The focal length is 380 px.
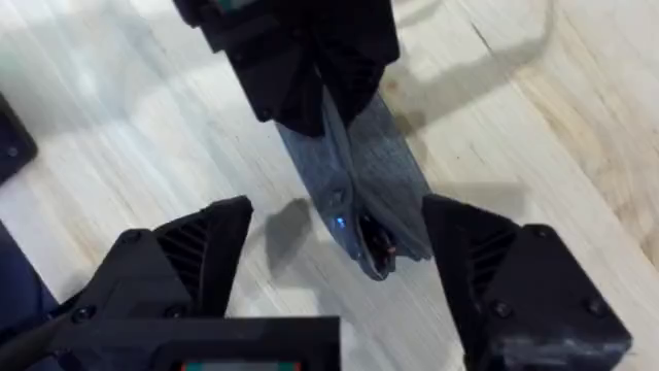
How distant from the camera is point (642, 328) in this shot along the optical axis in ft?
1.02

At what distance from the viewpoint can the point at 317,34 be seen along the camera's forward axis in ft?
0.62

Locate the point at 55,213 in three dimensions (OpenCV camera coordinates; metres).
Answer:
(-0.260, 0.031, 0.350)

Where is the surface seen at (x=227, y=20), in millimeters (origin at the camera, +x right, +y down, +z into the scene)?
(-43, -65, 153)

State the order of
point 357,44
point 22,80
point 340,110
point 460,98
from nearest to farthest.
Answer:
1. point 357,44
2. point 340,110
3. point 460,98
4. point 22,80

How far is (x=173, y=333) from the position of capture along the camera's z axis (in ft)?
0.33

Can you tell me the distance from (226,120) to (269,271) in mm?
141

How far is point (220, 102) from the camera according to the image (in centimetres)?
33.7

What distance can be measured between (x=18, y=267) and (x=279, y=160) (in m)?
0.27

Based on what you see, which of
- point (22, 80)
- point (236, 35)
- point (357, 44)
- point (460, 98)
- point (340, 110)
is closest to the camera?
point (236, 35)

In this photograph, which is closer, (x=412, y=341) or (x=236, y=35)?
(x=236, y=35)

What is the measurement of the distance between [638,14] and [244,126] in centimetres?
34.2

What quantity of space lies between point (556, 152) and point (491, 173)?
5.6 centimetres

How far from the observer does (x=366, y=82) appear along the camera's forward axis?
22.5 cm

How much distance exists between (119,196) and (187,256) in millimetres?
244

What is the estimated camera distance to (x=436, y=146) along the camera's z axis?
32.2 cm

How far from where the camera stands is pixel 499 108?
318 mm

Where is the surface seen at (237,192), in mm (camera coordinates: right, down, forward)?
(-87, 11, 337)

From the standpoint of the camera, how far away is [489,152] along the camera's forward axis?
31.9 cm

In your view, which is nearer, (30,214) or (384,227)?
(384,227)

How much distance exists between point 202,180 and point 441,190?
0.21 m

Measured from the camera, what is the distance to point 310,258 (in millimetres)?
333
